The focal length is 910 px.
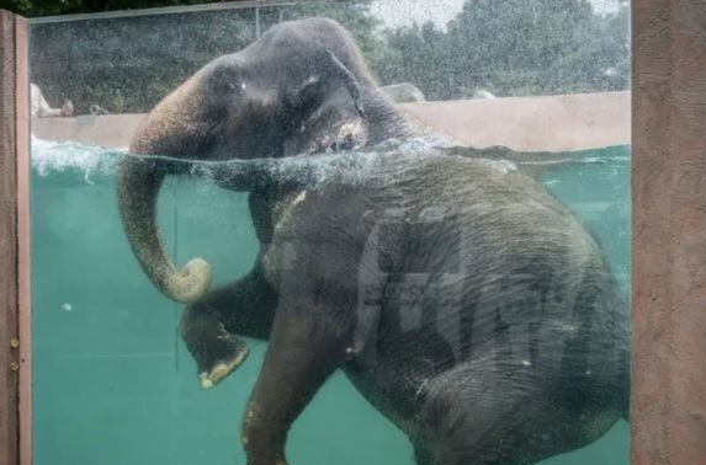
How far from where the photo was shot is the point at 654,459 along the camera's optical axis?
12.9 ft

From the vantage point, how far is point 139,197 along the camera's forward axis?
5.04 meters

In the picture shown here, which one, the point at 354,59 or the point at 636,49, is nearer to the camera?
the point at 636,49

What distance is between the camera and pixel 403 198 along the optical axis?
15.3ft

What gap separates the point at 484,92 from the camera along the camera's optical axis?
4478 millimetres

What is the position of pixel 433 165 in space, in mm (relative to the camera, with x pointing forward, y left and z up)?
(4639, -410, 343)

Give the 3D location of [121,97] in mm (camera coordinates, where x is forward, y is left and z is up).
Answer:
(5090, 1294, 753)

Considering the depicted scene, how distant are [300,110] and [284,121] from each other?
106 mm

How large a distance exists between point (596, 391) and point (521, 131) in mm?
1329

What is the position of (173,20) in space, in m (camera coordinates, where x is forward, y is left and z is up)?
(4.96, 0.98, 1.15)

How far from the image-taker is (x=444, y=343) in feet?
15.0

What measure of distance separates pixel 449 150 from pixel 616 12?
3.38 ft

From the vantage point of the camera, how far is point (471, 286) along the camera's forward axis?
456cm

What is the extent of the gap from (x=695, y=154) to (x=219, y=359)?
2.70 metres

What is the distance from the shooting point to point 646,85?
3945 mm

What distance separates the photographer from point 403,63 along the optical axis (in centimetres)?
462

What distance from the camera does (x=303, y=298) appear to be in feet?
15.3

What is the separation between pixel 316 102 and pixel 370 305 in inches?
45.5

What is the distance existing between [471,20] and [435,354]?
169 cm

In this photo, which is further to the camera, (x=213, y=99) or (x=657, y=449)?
(x=213, y=99)
